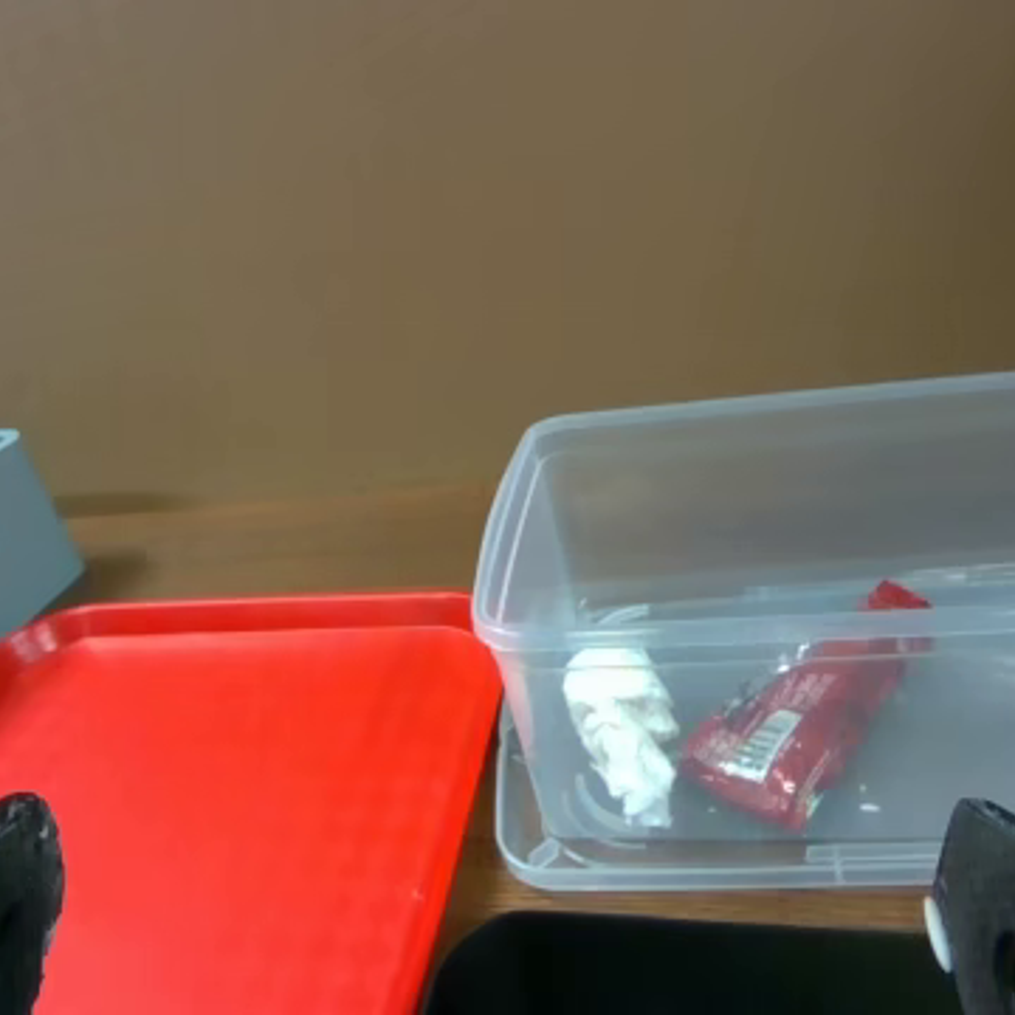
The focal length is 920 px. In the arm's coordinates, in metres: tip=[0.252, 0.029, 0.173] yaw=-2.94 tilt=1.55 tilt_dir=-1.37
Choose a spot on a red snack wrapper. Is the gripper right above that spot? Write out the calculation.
Red snack wrapper: pixel (768, 751)
Where the gripper would land: below the picture
Gap right in the picture ≈ 0.065 m
Gap up in the picture ≈ 0.156 m
Picture right, in the arm's axes = (cos(yaw), sin(yaw)) = (cos(-2.94), sin(-2.94)) = (-0.980, -0.200)
Picture up, in the arm's axes = (-sin(yaw), cos(yaw)) = (0.200, -0.980)
Move = gap right · picture right + gap up · picture up = 0.065 · (-0.980, -0.200) + 0.156 · (0.200, -0.980) = (-0.033, -0.166) m
Goal = tip + move = (0.252, 0.029) + (-0.033, -0.166) = (0.219, -0.137) m
Length of the move = √((-0.033)² + (-0.166)²) = 0.169 m
Lined up (within 0.02 m)? 0.169 ≥ 0.02, so no
